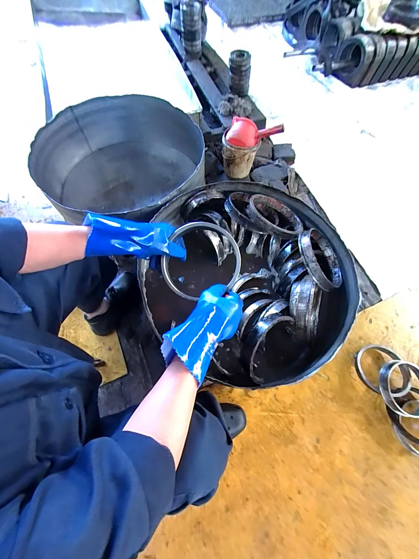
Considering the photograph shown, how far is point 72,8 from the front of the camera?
1431 mm

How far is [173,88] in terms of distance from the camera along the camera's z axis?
1.390 m

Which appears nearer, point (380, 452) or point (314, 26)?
point (380, 452)

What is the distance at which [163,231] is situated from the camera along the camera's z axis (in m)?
0.498

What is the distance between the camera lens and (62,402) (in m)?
0.276

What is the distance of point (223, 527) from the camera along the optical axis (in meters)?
0.666

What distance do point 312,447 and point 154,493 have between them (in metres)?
0.731

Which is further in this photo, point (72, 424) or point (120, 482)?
point (72, 424)

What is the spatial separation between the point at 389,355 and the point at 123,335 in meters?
1.026

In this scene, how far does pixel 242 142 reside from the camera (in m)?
1.003

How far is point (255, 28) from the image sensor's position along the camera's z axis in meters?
1.711

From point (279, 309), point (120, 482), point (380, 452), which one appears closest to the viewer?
point (120, 482)

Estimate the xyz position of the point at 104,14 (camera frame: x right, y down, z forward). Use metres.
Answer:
(-0.704, -1.769, 1.484)

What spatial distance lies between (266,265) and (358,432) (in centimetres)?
66.6

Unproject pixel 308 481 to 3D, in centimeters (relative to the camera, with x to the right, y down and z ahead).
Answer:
(31.6, 64.6, 71.0)

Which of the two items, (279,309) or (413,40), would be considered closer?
(279,309)

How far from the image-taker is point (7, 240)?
14.18 inches

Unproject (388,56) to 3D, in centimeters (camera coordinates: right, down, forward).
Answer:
(118.1, -147.2, 146.6)

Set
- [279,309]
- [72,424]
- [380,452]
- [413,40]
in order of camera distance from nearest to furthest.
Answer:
1. [72,424]
2. [279,309]
3. [380,452]
4. [413,40]

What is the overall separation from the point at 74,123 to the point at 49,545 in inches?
44.37

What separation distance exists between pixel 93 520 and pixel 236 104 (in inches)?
61.02

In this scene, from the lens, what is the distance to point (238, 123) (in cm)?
97.9

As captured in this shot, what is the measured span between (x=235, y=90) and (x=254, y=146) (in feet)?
1.833
